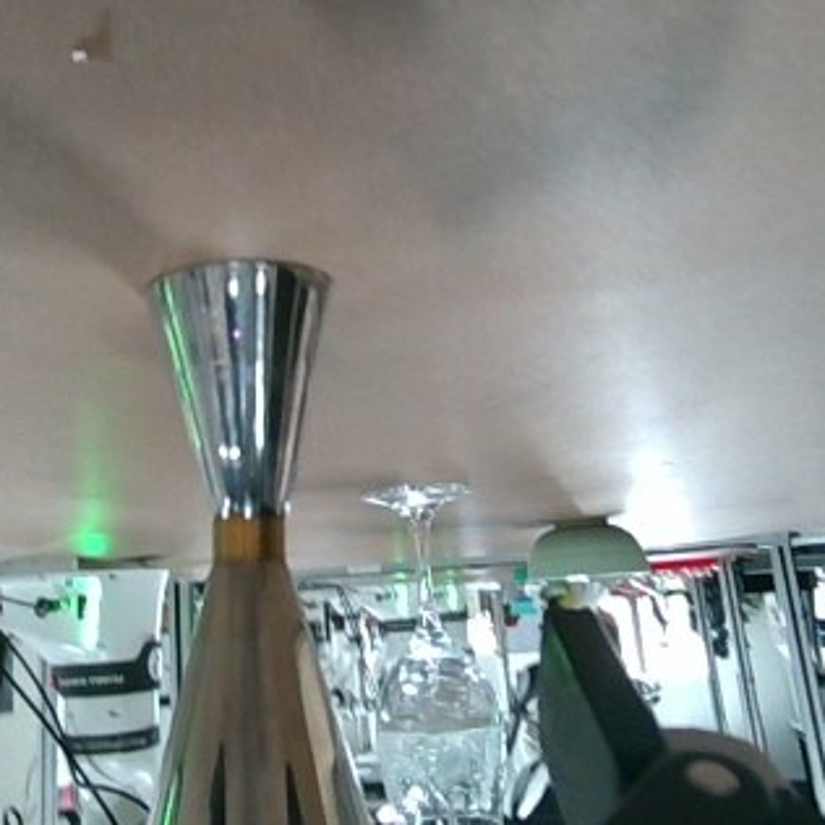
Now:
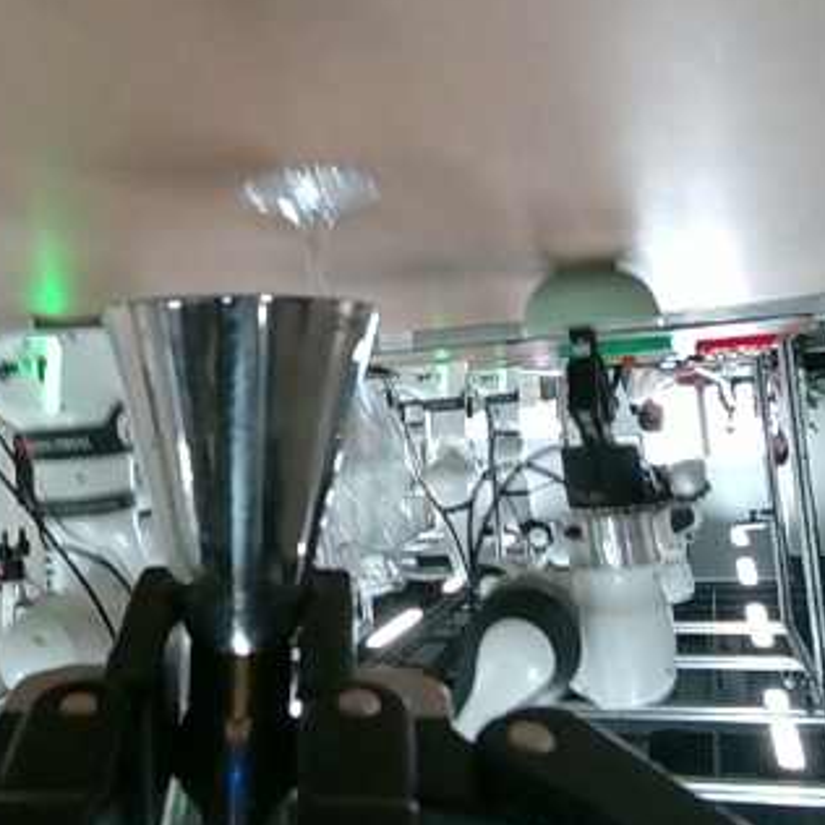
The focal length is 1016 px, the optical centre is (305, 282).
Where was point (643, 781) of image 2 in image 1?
on the gripper
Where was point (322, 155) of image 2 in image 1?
[445, 477]
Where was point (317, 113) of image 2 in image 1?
[466, 462]
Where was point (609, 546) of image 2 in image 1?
hidden
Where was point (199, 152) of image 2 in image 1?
[360, 479]
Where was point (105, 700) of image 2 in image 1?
on the gripper
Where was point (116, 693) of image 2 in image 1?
on the gripper
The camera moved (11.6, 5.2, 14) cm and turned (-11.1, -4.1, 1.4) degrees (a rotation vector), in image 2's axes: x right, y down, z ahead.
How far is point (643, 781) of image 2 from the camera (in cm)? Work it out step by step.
Same point in image 1: it moves with the camera, so can't triangulate
Estimated depth ≈ 10.2 cm
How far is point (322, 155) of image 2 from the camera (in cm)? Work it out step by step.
Same point in image 1: (445, 477)
Lens distortion: small
With the camera's turn undone = (445, 477) rotated by (11.1, 4.1, -1.4) degrees = (519, 275)
Disparity in x = 519 - 322 = 197 px
Pixels from centre = 519 - 305 = 214 px
Depth = (focal length · move right - pixels from centre · move ahead) / disparity = (1016 · 11.6 - 214 · 14) / 197 = (11785.6 - 2996) / 197 = 8789.6 / 197 = 44.6 cm
